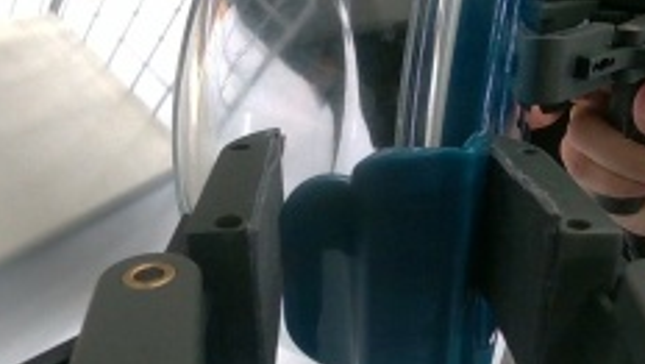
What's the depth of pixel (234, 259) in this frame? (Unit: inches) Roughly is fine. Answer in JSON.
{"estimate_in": 3}
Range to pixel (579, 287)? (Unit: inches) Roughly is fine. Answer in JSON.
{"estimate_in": 3}
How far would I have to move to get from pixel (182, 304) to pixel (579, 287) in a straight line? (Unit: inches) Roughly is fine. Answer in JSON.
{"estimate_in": 2}
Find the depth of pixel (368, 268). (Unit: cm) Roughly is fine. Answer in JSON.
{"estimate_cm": 10}
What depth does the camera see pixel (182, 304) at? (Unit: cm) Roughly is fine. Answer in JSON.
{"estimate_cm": 7}
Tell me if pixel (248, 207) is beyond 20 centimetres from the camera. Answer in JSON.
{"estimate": false}
